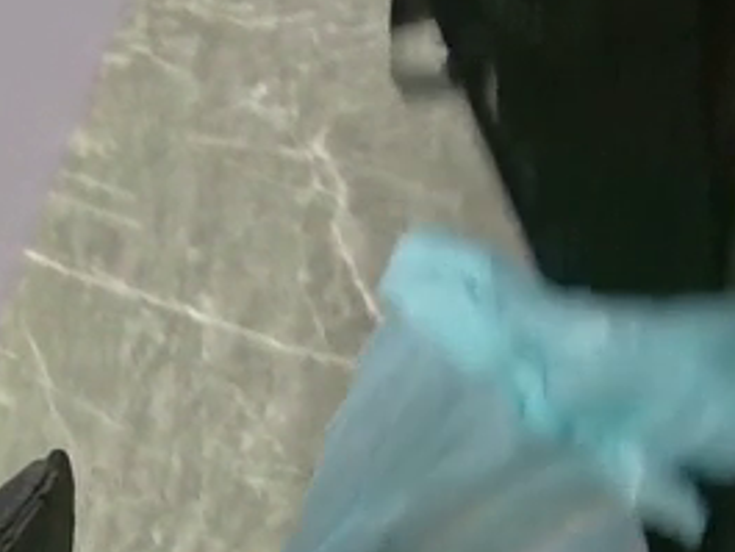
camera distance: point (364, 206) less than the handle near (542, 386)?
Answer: No.
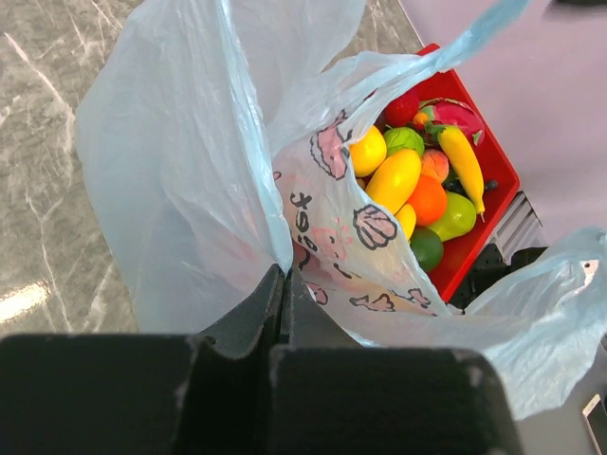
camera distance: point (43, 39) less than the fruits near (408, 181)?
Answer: Yes.
